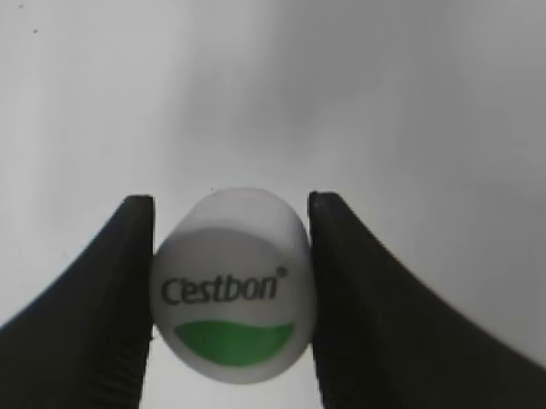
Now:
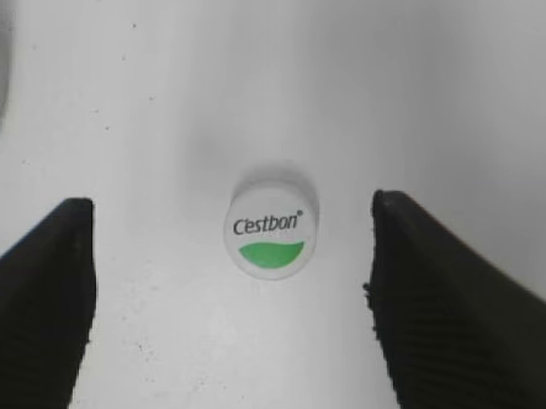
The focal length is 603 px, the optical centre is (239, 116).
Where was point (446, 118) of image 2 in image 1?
[502, 50]
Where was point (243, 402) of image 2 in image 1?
[205, 380]
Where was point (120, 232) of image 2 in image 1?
[56, 169]
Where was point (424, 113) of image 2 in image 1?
[473, 41]
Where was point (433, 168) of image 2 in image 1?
[475, 114]
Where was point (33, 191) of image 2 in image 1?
out of view
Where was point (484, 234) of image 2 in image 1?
[530, 203]
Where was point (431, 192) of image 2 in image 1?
[468, 146]
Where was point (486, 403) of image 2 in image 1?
on the gripper
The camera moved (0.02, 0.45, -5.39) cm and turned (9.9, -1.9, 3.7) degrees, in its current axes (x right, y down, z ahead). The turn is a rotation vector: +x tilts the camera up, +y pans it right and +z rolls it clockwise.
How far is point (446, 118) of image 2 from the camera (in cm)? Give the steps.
Same point in image 1: (502, 50)
Lens distortion: small
With the camera's turn undone = (502, 50) rotated by (-9.9, 1.9, -3.7) degrees = (523, 137)
Shift in x = 523 - 446 = 77 px
Pixels from centre = 523 - 239 = 284 px
Depth = (focal length * move right - pixels from centre * move ahead) / shift = (603 * 0.02 - 284 * (-5.39)) / 77 = (12.06 - (-1530.76)) / 77 = 1542.82 / 77 = 20.0 cm
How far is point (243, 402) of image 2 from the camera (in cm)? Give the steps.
Same point in image 1: (205, 380)
Lens distortion: small
With the camera's turn undone = (205, 380) rotated by (-9.9, 1.9, -3.7) degrees = (245, 517)
Shift in y = 517 - 402 = 115 px
Pixels from centre = 517 - 116 = 401 px
Depth = (focal length * move down - pixels from centre * move ahead) / shift = (603 * 0.45 - 401 * (-5.39)) / 115 = (271.35 - (-2161.39)) / 115 = 2432.74 / 115 = 21.2 cm
